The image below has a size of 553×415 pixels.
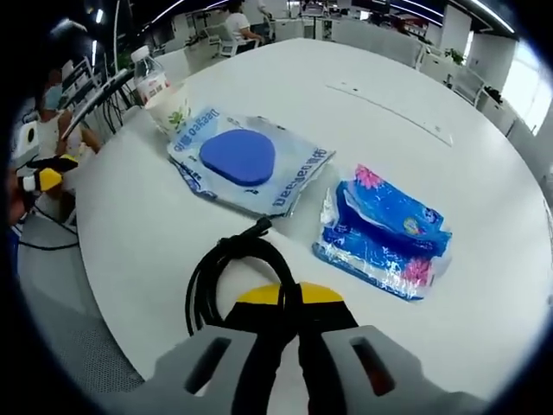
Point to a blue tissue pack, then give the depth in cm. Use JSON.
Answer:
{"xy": [384, 229], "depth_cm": 13.7}

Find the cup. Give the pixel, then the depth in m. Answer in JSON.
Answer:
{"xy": [173, 108], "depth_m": 0.196}

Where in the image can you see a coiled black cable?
(216, 277)

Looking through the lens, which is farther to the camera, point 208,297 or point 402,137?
point 402,137

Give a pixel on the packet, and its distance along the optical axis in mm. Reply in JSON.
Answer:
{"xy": [246, 164], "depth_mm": 195}

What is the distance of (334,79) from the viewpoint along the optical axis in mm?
336

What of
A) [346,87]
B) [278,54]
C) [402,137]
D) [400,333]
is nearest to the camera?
[400,333]

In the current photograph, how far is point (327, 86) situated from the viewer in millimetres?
315

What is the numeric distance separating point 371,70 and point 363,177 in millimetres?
462

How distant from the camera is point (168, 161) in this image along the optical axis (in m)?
0.229

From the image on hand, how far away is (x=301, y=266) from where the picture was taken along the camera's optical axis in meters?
0.152

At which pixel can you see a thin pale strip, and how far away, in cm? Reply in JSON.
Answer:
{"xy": [389, 108], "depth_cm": 27.6}

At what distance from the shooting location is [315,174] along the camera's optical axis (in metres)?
0.171

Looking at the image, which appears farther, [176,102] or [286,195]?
[176,102]

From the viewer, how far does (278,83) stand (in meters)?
0.329

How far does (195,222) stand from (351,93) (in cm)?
35.2

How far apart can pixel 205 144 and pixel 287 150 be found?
0.110 meters

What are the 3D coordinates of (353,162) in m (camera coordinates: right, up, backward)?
(0.084, 0.049, -0.207)

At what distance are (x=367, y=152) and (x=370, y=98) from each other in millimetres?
171

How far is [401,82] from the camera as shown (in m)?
0.365

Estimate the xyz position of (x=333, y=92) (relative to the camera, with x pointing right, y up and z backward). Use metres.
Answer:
(0.096, 0.217, -0.302)

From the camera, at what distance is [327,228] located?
151 mm
